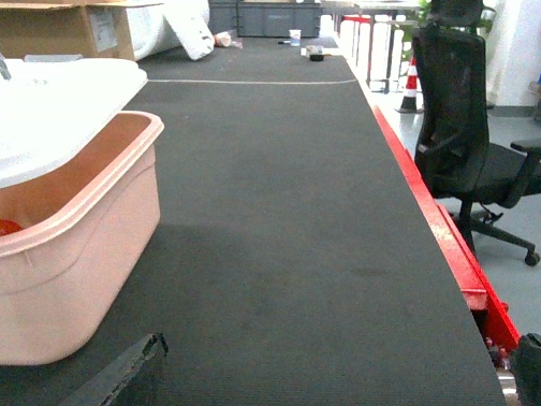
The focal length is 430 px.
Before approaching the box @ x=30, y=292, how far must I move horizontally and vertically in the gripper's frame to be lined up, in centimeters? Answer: 20.9 cm left, 11.7 cm down
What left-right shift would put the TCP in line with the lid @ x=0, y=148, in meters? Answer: 0.210 m left
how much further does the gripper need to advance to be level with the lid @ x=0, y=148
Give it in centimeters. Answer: Roughly 20.3 cm
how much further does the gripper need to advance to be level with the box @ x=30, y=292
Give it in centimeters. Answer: Roughly 18.0 cm
